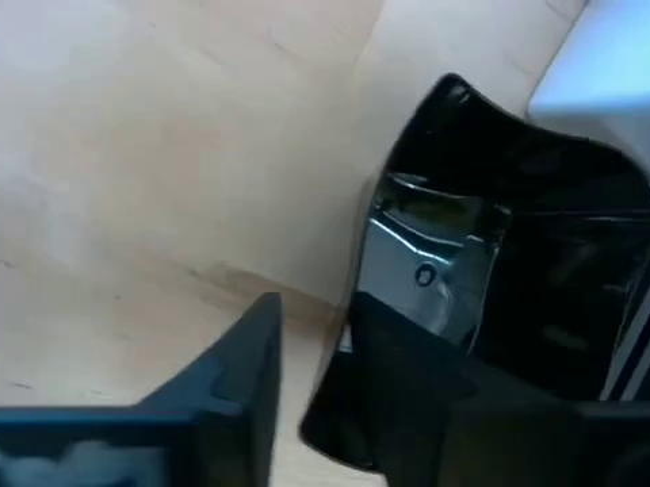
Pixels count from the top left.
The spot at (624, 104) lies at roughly 11.0 cm from the camera.
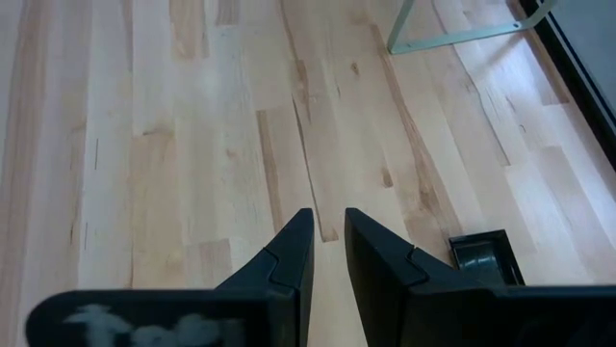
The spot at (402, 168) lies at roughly 34.1 cm from the camera.
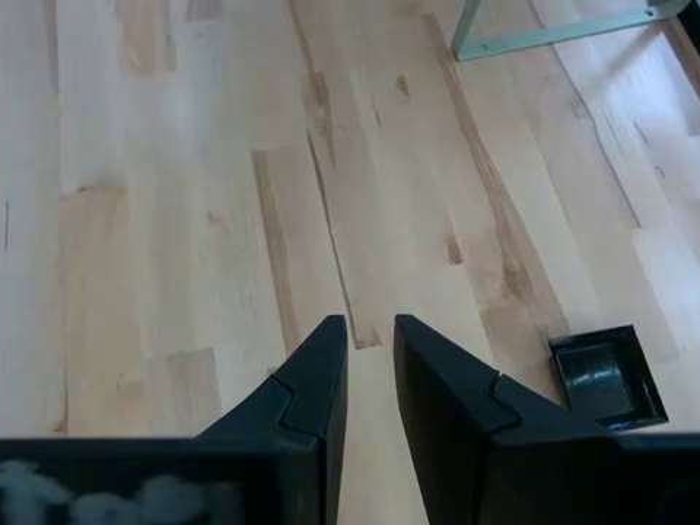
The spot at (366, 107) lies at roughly 36.7 cm from the camera.
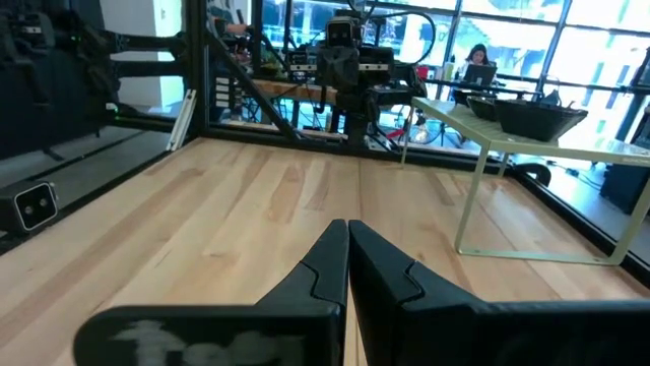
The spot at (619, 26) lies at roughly 387.3 cm from the camera.
